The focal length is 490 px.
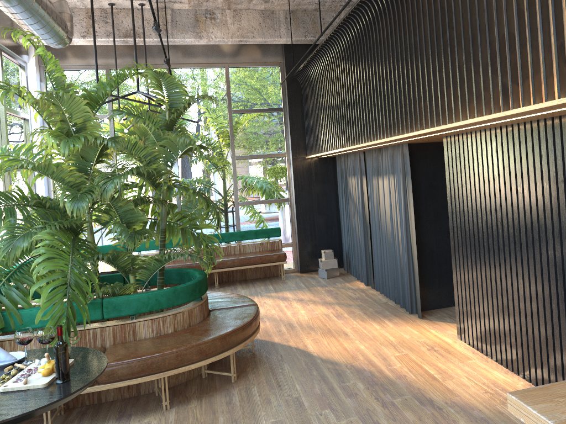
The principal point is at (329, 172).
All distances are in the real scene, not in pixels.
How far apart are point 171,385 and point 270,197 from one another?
4750 millimetres

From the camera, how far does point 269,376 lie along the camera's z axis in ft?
14.2

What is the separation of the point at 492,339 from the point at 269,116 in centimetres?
572

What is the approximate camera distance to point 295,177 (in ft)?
28.5

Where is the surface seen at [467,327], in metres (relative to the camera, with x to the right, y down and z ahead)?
(1.33, 1.49, 4.70)

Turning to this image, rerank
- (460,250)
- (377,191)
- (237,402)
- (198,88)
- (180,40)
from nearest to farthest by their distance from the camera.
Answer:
(237,402) < (460,250) < (377,191) < (180,40) < (198,88)

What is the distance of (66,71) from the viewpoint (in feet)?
26.2

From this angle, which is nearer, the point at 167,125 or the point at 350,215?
the point at 167,125

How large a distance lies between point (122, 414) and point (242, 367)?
43.8 inches

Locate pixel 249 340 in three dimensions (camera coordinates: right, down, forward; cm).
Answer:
(-72, 150, 439)

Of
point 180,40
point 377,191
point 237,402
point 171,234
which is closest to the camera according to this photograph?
point 237,402

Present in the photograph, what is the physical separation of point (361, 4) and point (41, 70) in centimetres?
564

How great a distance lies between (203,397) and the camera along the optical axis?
4004 millimetres

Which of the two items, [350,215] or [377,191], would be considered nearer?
[377,191]

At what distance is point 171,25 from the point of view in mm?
7561

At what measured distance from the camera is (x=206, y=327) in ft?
14.2

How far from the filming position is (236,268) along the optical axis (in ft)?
26.1

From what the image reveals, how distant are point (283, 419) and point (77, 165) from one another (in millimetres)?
2924

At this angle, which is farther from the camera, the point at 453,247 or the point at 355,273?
the point at 355,273

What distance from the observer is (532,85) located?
2.78 meters

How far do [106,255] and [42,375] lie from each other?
1.83 meters

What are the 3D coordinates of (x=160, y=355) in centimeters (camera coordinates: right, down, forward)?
(-129, 140, 375)

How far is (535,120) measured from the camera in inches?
139
